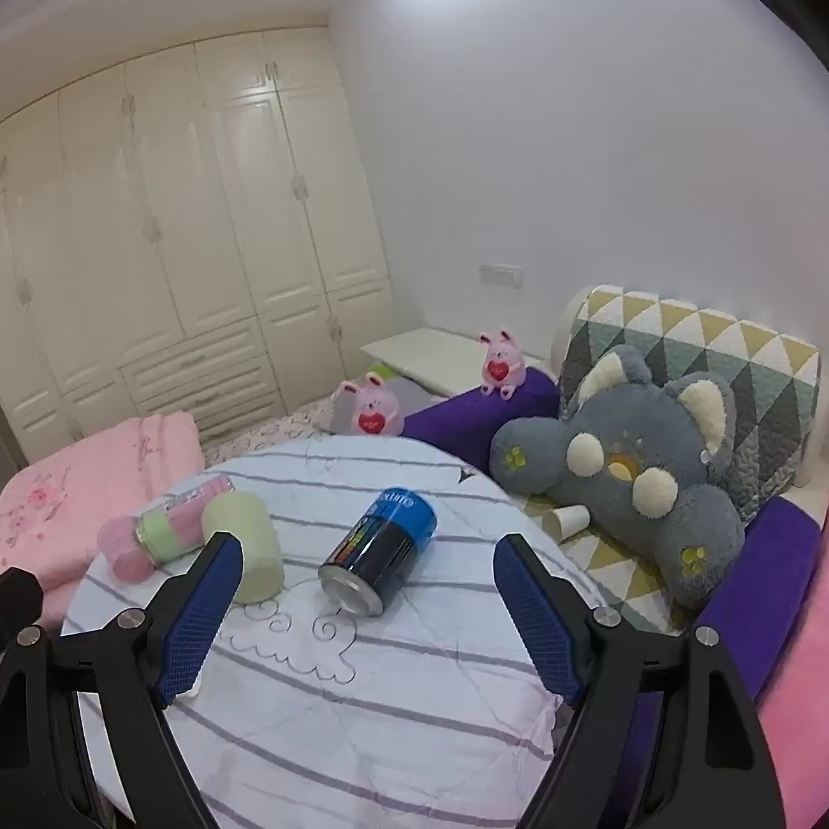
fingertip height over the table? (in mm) The drop is 187 millimeters.
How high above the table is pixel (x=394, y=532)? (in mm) Its height is 52 millimeters.
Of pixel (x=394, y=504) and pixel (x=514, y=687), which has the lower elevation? Pixel (x=514, y=687) is lower.
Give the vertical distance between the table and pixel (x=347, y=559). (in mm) Its height is 57 millimeters.
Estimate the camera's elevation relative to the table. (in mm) The camera is at 279 millimeters.
